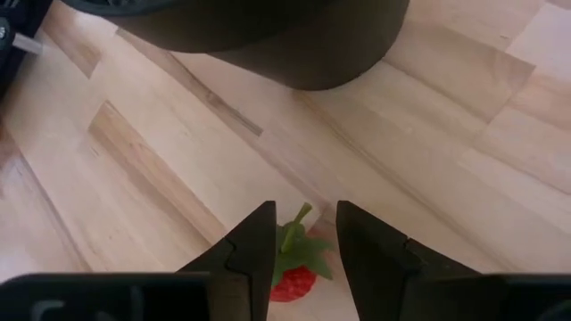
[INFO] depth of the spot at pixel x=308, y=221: 13.9 centimetres.
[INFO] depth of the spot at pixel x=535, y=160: 10.6 centimetres.
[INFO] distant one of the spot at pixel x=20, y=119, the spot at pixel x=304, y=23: The spot at pixel x=20, y=119.
